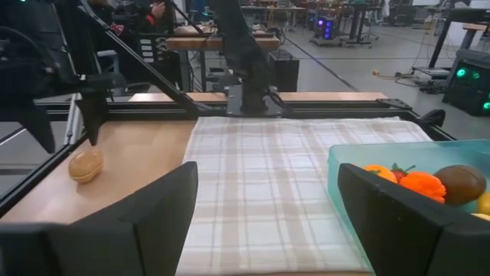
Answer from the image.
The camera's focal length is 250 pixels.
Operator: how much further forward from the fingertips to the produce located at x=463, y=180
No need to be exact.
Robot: 18 centimeters
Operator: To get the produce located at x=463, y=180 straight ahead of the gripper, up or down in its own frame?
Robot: Down
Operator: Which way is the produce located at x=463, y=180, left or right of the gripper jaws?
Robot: Right
